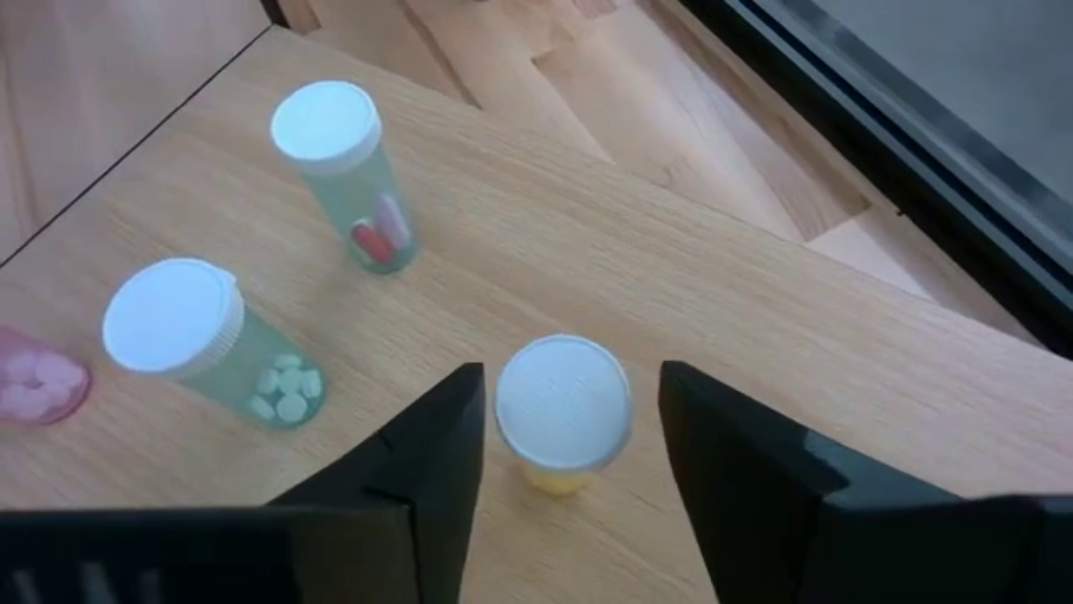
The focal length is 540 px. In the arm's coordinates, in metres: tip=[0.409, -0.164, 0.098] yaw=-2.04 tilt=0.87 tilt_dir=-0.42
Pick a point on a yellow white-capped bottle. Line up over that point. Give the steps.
Yellow white-capped bottle: at (564, 411)
Going straight down, the gripper lands at: (585, 387)
Gap right in the image ≈ -0.004 m
Gap up in the image ≈ -0.007 m
Image right, in the arm's axes = (cos(yaw), sin(yaw)) = (cos(-2.04), sin(-2.04)) = (-0.452, -0.892)
Image up, in the arm's axes = (-sin(yaw), cos(yaw)) = (0.892, -0.452)
Move = gap right × image right + gap up × image up = -0.004 × (-0.452, -0.892) + (-0.007) × (0.892, -0.452) = (-0.004, 0.007) m
New position = tip + move = (0.409, -0.164) + (-0.004, 0.007) = (0.405, -0.157) m
Distance to move = √((-0.004)² + 0.007²) = 0.008 m
Lined up already (within 0.02 m)? 0.008 < 0.02, so yes
